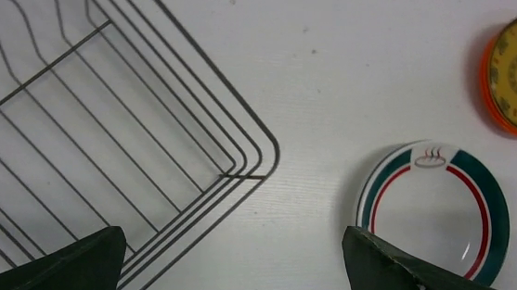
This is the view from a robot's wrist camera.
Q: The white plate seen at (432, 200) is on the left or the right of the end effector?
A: Right
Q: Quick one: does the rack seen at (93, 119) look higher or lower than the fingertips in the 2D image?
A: Higher
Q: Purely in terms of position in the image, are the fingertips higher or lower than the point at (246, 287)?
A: Higher
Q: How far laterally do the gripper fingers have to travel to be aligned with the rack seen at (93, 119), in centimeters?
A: 14.9 centimeters to the left
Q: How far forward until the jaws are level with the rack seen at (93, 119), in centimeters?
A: ~20.9 centimeters
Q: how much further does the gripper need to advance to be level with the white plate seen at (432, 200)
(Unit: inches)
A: ~7.6 inches
